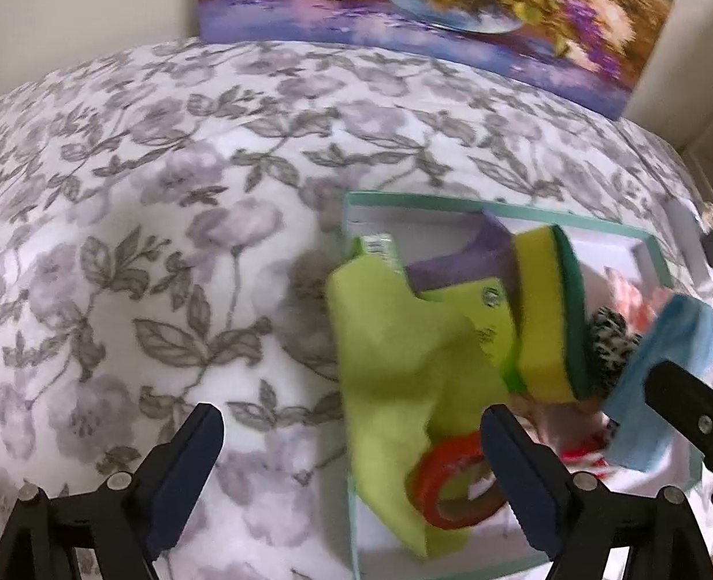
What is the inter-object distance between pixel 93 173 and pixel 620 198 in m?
0.541

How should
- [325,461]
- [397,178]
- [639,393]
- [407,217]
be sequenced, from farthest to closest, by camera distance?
[397,178], [407,217], [325,461], [639,393]

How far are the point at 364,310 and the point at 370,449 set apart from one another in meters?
0.062

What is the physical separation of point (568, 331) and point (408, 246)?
0.122m

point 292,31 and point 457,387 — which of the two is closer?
point 457,387

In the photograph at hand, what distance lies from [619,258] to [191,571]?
41.4 cm

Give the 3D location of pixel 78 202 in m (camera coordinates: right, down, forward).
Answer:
(-0.247, -0.084, 0.239)

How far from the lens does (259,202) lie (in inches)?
9.84

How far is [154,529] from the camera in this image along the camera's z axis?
5.2cm

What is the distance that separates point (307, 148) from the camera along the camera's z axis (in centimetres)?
27.6

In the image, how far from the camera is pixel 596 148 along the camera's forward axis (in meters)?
0.334

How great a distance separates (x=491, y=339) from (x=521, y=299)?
34 millimetres

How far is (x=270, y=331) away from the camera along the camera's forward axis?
0.210 meters

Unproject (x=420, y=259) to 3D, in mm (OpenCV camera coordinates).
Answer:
(44, -21, 237)

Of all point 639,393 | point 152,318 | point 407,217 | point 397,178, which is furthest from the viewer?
point 397,178

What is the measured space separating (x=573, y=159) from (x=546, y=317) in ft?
0.845

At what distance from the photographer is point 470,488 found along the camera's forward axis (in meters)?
0.176

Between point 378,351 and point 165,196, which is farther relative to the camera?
point 165,196

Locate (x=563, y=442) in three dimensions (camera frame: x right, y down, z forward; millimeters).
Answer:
(138, 98, 190)

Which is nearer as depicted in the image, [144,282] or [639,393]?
[639,393]

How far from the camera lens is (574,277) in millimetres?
179

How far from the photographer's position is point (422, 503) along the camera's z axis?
0.480 ft

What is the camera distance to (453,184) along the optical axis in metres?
0.274
